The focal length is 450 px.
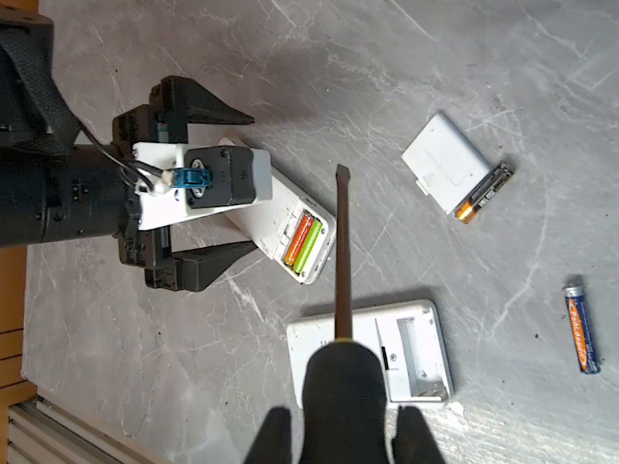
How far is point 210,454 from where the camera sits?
44.5 centimetres

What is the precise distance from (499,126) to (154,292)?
37.7 centimetres

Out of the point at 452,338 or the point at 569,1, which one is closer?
the point at 569,1

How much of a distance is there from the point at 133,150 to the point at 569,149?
0.27 meters

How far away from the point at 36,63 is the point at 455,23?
24.4 centimetres

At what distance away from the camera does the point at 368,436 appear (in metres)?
0.08

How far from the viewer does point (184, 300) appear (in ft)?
1.51

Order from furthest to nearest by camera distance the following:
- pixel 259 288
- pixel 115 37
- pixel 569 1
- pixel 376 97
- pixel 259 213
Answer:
pixel 115 37 > pixel 259 288 > pixel 259 213 > pixel 376 97 > pixel 569 1

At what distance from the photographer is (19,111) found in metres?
0.24

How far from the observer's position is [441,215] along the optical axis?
0.29 m

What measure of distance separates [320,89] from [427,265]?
0.500 ft

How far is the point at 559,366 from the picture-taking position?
0.833 feet

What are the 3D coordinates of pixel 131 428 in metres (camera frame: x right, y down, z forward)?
(-0.187, 0.192, 0.527)

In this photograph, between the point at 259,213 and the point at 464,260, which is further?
the point at 259,213

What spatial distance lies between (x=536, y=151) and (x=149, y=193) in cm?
23.4

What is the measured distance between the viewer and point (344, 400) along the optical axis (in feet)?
0.29

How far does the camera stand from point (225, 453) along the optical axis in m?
0.43

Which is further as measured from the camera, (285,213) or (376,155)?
(285,213)

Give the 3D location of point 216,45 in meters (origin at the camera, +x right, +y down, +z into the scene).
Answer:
(-0.088, -0.169, 0.422)

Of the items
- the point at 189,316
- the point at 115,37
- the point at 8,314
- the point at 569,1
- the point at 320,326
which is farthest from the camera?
the point at 8,314

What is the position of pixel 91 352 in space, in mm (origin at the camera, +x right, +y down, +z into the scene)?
(-255, 128, 576)

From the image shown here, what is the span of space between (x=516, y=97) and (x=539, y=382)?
0.16 m

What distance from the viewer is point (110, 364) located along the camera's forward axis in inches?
21.63
